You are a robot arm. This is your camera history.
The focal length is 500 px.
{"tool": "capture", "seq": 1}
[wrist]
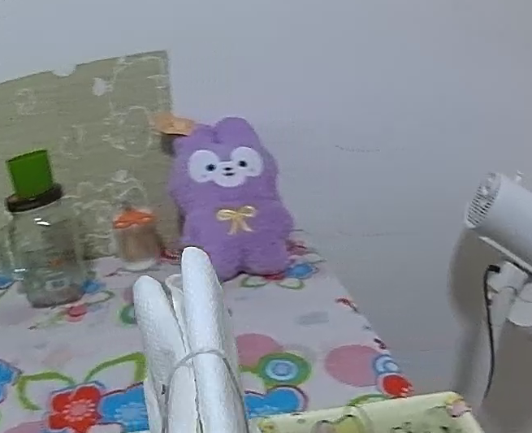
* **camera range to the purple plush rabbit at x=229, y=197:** 597 millimeters
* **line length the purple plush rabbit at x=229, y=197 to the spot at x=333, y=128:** 222 millimeters
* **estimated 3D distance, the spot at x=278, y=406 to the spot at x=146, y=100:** 457 millimeters
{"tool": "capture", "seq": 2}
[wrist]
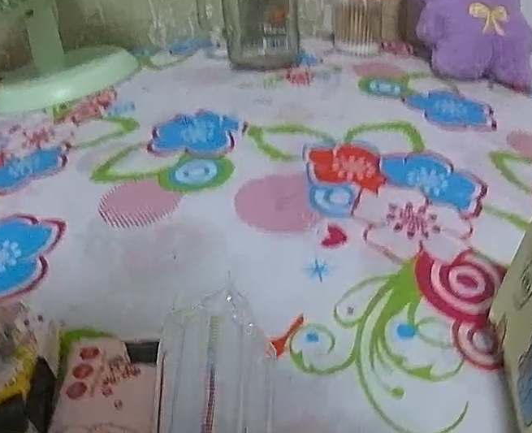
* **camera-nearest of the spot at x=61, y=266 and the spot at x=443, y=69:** the spot at x=61, y=266
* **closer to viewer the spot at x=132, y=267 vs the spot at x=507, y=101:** the spot at x=132, y=267
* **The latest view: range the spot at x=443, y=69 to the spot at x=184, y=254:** 368 millimeters
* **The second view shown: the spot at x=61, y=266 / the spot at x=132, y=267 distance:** 42 millimeters
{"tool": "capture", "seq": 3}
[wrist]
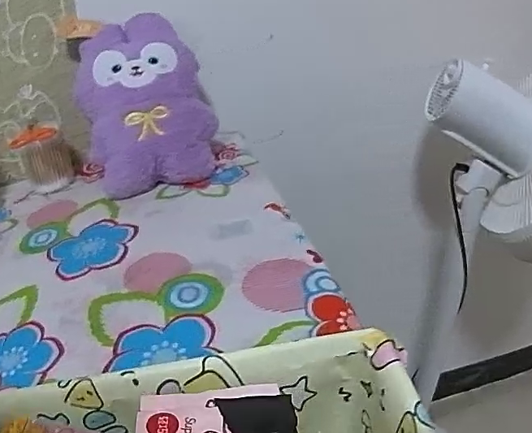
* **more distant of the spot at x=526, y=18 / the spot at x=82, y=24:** the spot at x=526, y=18
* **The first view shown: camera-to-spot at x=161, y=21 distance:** 635 millimeters
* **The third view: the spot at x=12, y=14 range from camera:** 521 millimeters
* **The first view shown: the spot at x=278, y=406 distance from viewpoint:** 373 millimeters
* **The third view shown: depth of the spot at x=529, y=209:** 555 millimeters
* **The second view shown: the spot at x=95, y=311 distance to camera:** 224 millimeters
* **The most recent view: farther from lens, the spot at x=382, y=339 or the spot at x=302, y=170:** the spot at x=302, y=170
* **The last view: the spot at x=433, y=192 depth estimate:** 798 millimeters
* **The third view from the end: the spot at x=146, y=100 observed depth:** 662 millimeters
